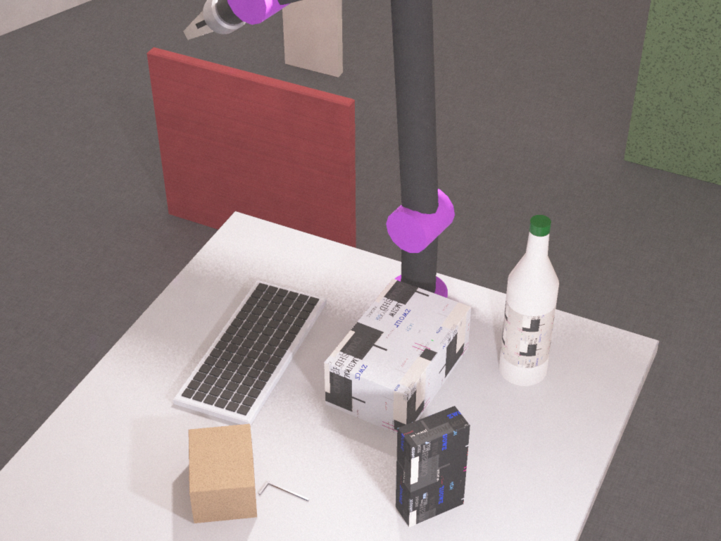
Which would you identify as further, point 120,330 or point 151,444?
point 120,330

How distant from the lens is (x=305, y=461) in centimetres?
178.5

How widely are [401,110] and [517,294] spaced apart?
321mm

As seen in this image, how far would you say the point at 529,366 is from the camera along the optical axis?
1871 mm

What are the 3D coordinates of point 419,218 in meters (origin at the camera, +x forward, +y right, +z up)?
(1.874, 0.092, 0.080)

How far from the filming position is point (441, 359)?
1.853m

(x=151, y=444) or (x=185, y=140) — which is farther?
(x=185, y=140)

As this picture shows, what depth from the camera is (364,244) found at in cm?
356.6

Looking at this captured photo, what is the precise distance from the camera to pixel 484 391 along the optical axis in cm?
189.1

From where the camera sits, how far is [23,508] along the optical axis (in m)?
1.721

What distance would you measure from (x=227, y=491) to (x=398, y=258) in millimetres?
1905

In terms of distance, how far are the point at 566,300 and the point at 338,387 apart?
1.666 metres

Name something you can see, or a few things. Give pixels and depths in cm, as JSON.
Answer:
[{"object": "box", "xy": [431, 465], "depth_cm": 162.8}]

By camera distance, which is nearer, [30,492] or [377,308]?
[30,492]

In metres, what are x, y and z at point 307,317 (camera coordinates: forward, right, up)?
(1.996, -0.088, -0.078)

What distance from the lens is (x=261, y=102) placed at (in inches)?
127.10

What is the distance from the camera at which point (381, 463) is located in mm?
1782

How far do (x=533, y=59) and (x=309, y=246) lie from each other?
7.925ft
